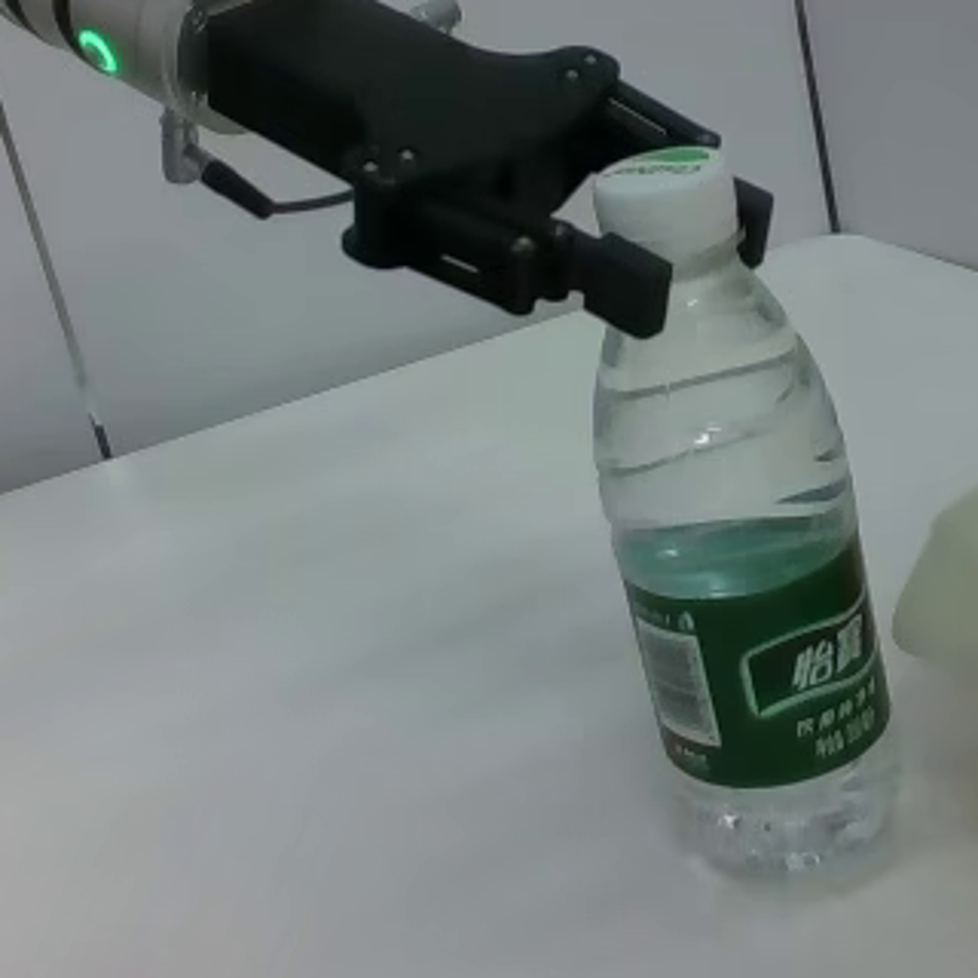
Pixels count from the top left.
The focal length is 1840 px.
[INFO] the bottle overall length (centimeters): 19
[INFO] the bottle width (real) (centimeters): 6
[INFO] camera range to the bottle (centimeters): 45
